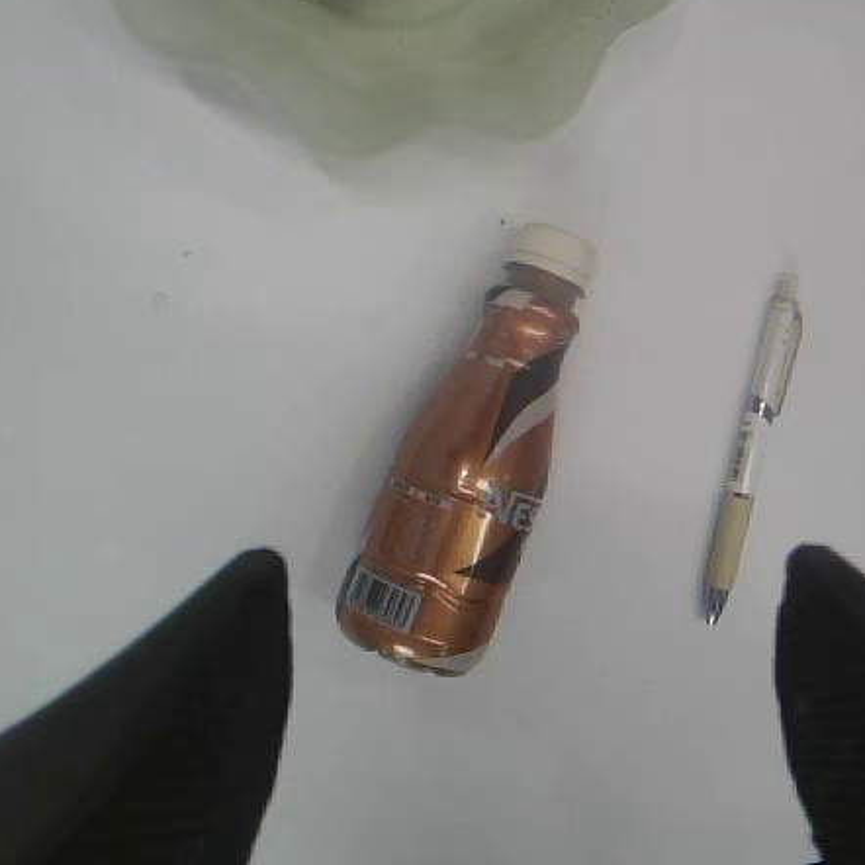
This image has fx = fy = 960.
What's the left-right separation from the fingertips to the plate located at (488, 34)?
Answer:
0.6 inches to the left.
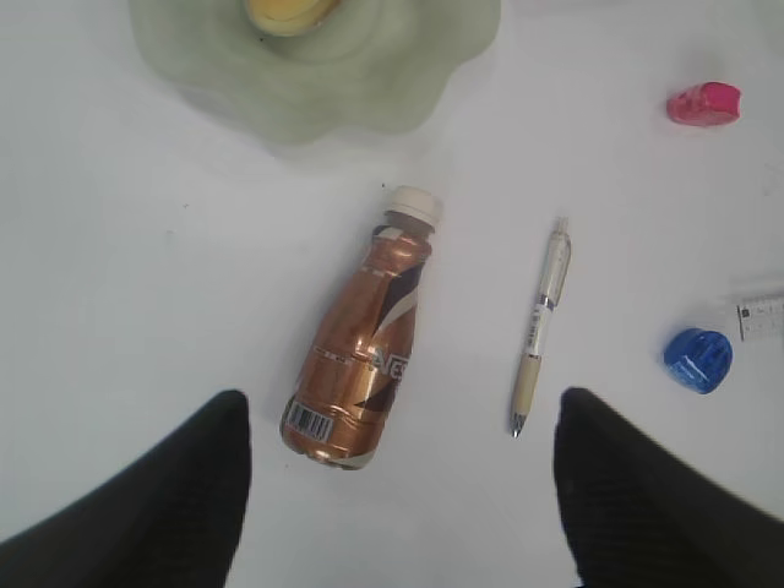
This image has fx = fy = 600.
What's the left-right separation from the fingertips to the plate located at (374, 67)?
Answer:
0.6 inches to the left.
